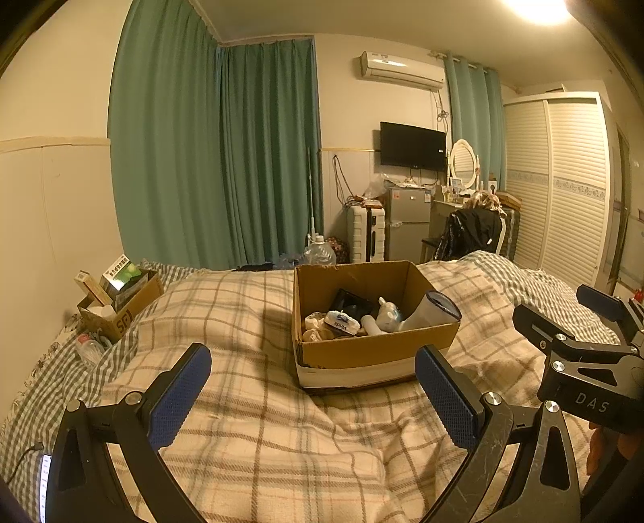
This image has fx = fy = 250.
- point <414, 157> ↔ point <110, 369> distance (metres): 2.593
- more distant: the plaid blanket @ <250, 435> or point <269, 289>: point <269, 289>
